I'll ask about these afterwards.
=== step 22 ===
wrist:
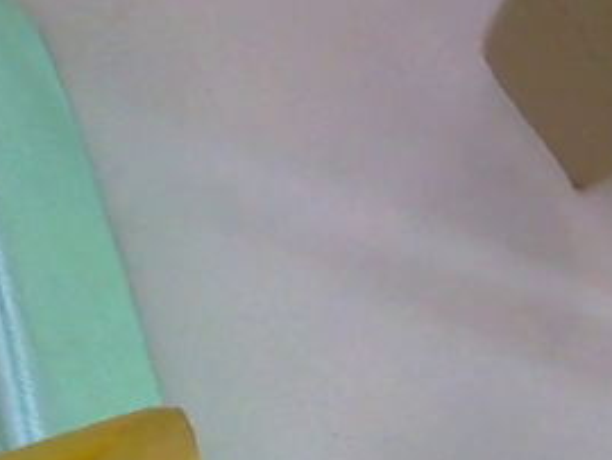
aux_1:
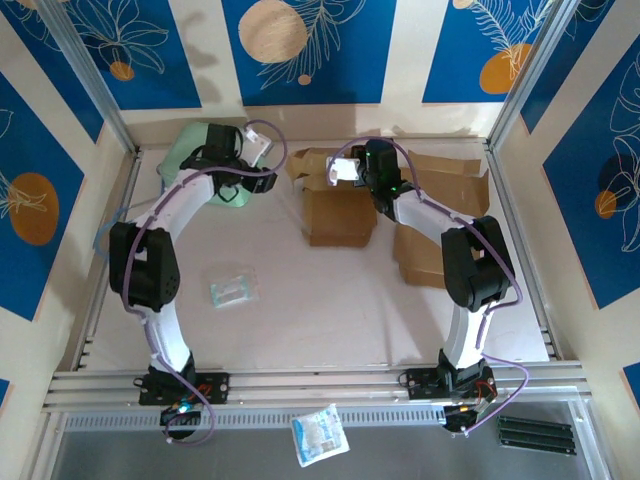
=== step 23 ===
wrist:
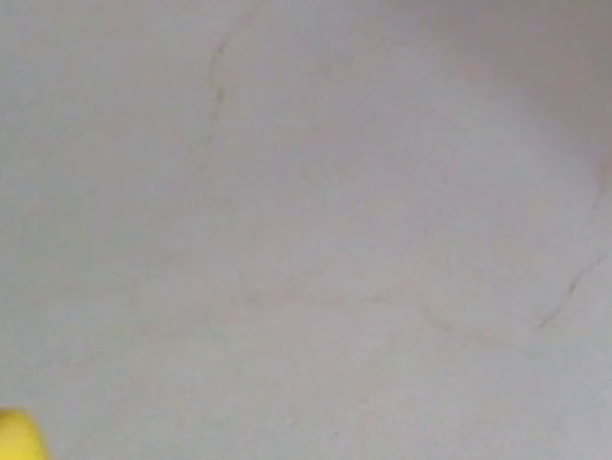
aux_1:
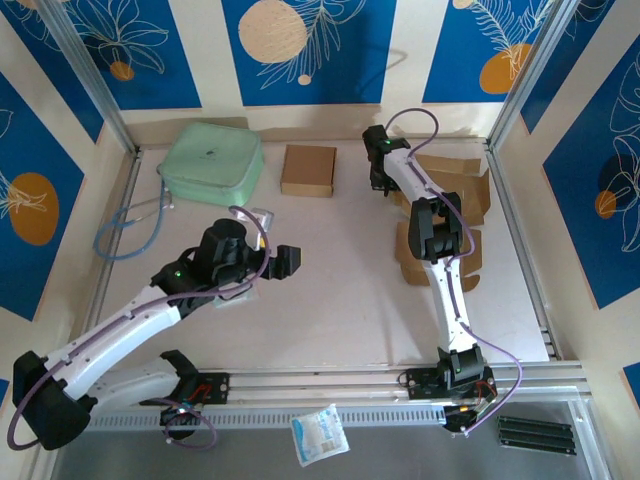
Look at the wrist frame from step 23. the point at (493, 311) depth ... 13.2 in.
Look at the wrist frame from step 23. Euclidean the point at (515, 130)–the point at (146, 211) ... 6.0 in.
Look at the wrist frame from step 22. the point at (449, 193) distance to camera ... 10.4 in.
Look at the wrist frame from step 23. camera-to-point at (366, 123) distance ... 13.8 in.
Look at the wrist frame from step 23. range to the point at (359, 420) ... 12.2 in.
